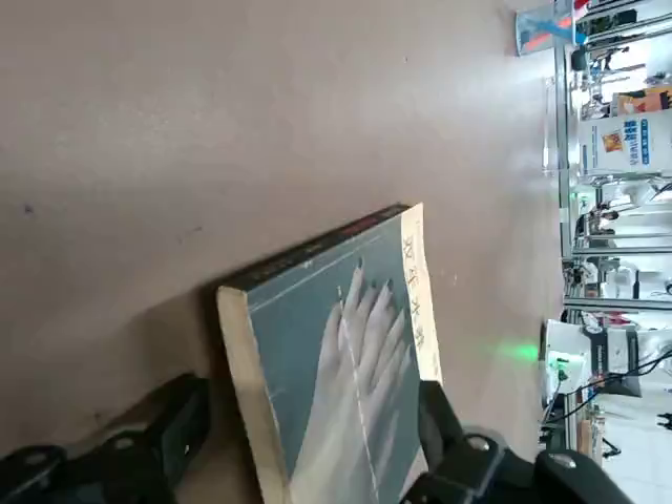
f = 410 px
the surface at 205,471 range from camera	16.0 cm
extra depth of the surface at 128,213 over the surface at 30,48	2.3 cm
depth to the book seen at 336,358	18.8 cm
